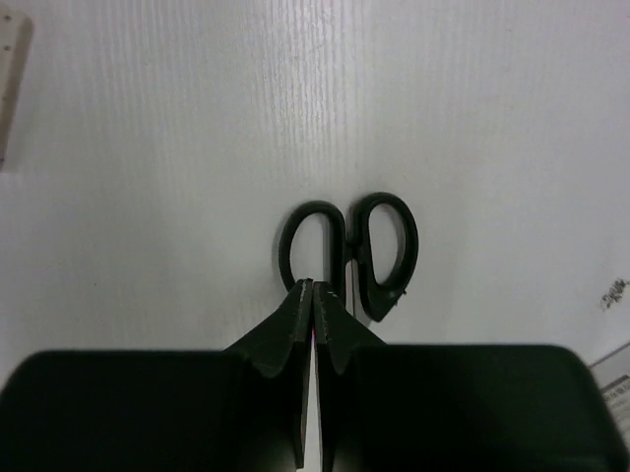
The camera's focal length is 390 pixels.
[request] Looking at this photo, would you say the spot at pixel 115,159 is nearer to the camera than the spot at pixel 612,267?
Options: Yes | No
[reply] Yes
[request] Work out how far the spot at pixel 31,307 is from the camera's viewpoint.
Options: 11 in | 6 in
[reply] 6 in
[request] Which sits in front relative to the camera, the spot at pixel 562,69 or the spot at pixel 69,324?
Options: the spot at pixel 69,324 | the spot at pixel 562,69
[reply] the spot at pixel 69,324
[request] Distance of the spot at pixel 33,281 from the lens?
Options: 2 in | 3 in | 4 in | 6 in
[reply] 6 in
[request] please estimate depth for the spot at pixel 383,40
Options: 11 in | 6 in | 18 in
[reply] 6 in
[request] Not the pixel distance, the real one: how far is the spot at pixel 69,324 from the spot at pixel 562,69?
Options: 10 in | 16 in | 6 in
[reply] 10 in
